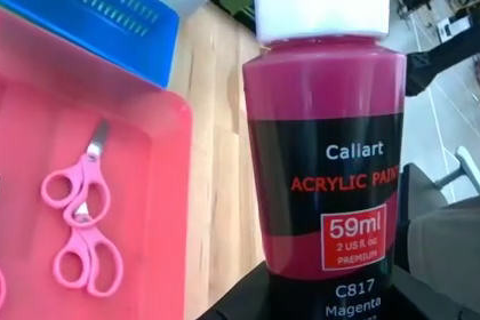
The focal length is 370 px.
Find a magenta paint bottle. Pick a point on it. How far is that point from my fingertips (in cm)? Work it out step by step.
Where the fingertips would meet: pixel (326, 274), depth ≈ 11.0 cm
Magenta paint bottle: pixel (326, 80), depth ≈ 6.4 cm
Forward = object depth − fingertip depth = 6.4 − 11.0 = -4.6 cm
Right of the fingertips ≈ -0.4 cm
Down from the fingertips ≈ -4.1 cm
Total distance = √(forward² + right² + down²) = √((-4.6)² + (-0.4)² + (-4.1)²) = 6.2 cm
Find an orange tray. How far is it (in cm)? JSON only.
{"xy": [31, 92], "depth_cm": 34.1}
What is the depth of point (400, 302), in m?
0.082
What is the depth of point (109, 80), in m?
0.359
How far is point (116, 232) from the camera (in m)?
0.360
